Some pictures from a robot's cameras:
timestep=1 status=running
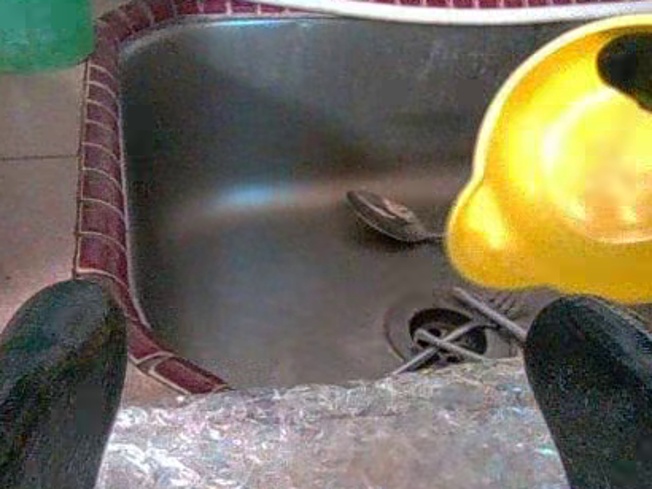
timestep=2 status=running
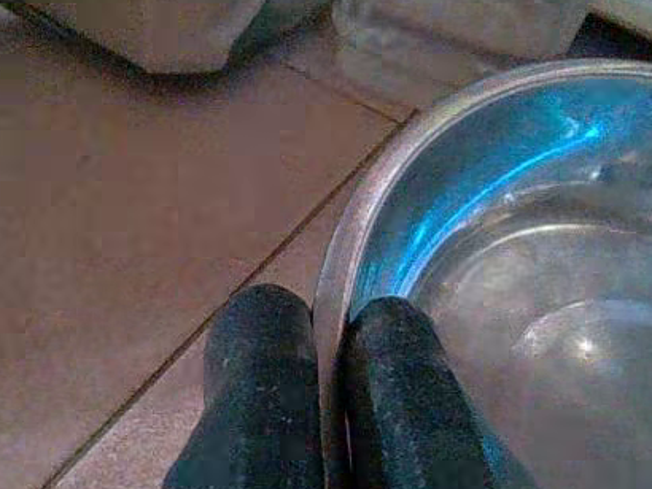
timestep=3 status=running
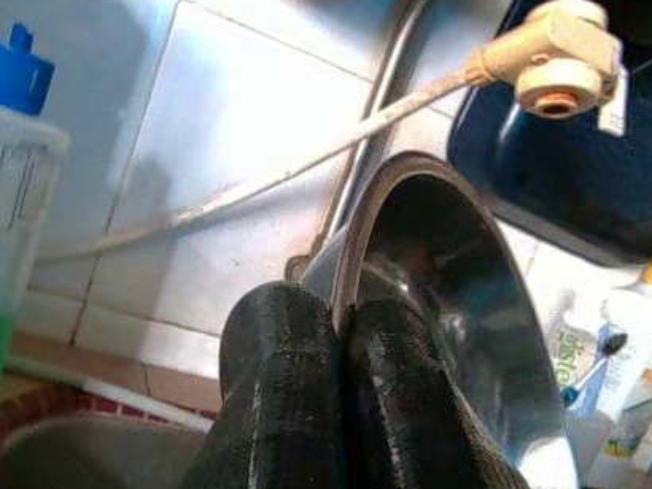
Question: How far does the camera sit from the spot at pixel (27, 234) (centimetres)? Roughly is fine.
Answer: 29

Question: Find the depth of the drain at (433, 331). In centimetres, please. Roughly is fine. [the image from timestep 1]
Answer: 43

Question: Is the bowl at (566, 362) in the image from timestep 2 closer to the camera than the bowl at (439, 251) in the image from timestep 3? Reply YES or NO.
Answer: YES.

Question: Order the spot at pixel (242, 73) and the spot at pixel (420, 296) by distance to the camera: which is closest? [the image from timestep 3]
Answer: spot at pixel (420, 296)

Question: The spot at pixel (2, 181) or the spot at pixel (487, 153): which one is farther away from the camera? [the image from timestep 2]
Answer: spot at pixel (2, 181)

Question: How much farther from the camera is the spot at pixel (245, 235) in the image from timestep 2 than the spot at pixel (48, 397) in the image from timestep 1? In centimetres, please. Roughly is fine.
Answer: 11

